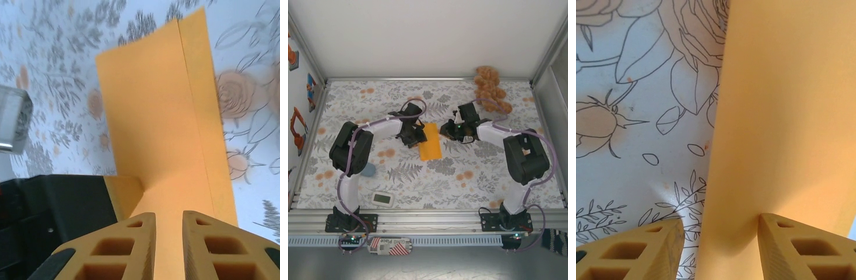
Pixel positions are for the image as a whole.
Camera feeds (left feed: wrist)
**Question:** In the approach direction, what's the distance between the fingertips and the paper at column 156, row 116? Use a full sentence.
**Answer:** Along the gripper's pointing direction, the paper at column 156, row 116 lies ahead of the fingertips by 9.1 centimetres.

